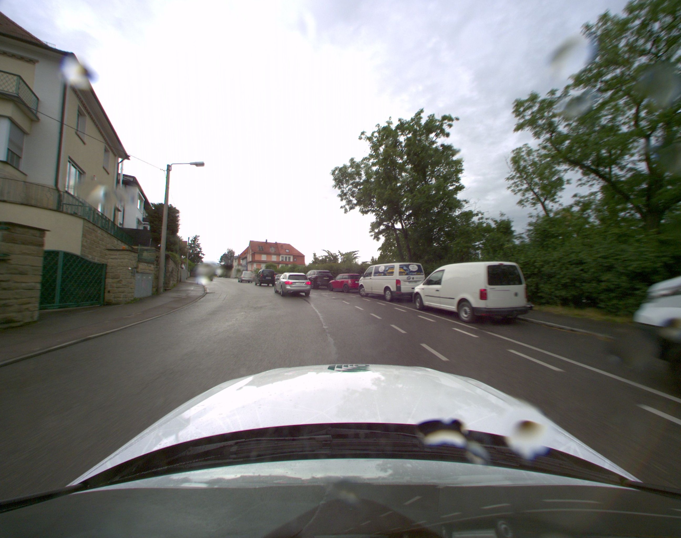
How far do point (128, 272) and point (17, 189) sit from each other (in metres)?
6.66

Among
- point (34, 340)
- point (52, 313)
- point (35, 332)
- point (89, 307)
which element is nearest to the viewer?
point (34, 340)

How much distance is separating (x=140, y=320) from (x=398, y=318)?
8645 millimetres

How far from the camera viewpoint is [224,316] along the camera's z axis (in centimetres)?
940

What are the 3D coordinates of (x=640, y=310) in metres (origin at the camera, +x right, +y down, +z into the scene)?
(3.99, 0.57, 3.45)

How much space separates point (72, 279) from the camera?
32.3ft

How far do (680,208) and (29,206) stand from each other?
23.1 meters

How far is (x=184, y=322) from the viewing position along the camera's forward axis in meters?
8.36

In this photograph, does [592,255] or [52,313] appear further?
[52,313]

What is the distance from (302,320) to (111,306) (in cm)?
881

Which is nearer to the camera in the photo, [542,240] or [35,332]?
[35,332]

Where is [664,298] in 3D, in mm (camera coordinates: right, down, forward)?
(3915, 376, 3125)

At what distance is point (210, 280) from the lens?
46.7 m

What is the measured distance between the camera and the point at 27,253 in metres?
7.19

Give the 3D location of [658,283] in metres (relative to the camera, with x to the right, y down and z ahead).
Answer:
(4.03, 0.20, 3.29)

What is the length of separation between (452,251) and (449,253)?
2.82 feet

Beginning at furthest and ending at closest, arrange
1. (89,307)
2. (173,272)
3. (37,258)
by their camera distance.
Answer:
(173,272)
(89,307)
(37,258)

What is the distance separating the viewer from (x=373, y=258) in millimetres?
25554

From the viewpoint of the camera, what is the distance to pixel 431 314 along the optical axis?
9159 millimetres

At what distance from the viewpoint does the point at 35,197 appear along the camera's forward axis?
12855 millimetres

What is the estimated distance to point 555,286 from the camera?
366 inches

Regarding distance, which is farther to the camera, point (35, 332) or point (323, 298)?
point (323, 298)

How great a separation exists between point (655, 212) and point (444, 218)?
10312 mm
